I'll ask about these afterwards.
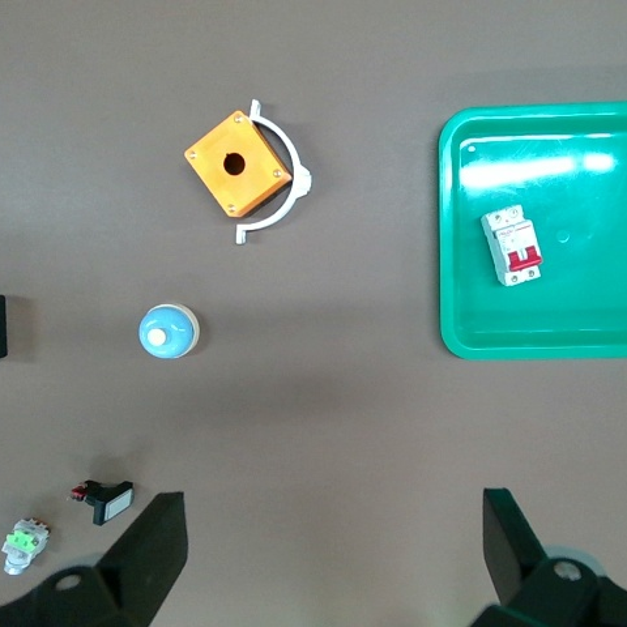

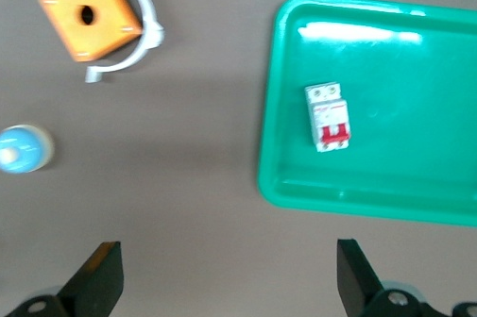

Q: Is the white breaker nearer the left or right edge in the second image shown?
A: right
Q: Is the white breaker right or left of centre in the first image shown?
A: right
